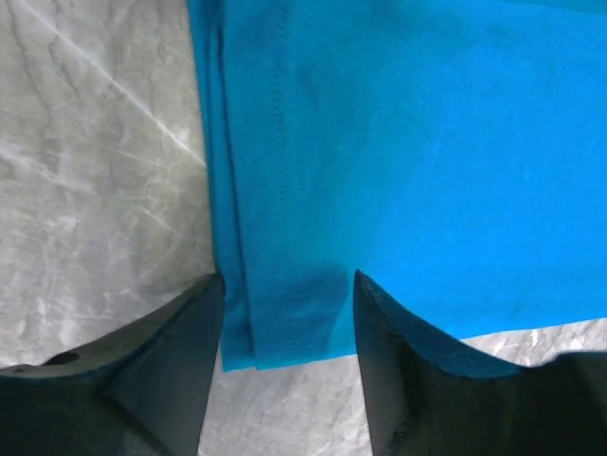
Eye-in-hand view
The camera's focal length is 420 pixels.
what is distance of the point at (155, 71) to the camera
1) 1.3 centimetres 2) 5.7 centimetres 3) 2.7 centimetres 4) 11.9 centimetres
4
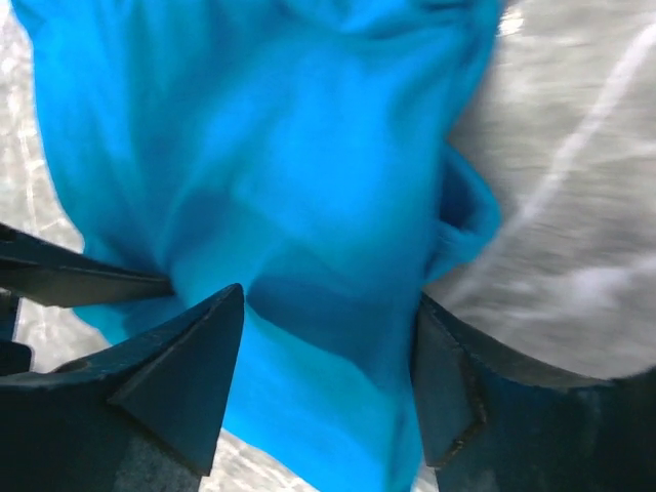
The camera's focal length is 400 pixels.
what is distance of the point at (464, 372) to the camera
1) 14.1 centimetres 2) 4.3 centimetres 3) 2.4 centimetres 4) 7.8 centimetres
4
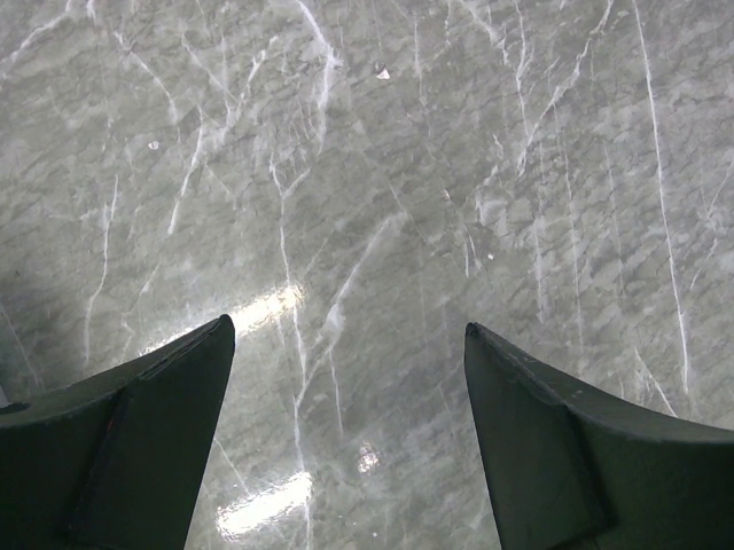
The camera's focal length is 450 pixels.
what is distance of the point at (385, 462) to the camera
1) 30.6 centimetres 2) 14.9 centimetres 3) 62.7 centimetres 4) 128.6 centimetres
1
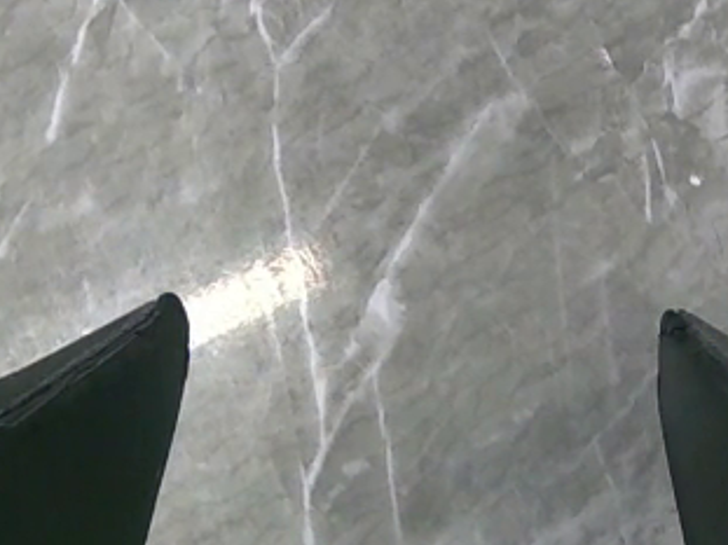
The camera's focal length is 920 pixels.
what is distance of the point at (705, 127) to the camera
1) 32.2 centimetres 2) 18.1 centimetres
1
